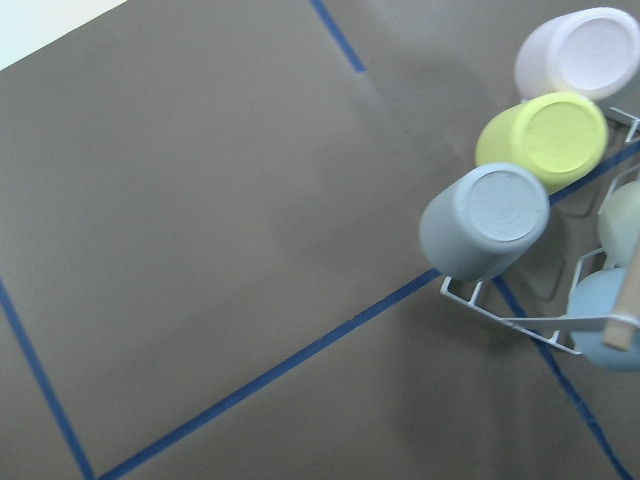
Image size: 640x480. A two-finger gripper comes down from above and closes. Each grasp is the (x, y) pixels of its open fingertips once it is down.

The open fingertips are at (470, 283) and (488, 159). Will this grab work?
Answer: Yes

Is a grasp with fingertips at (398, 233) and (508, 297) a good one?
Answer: No

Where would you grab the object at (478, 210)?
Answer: [[444, 173], [517, 278]]

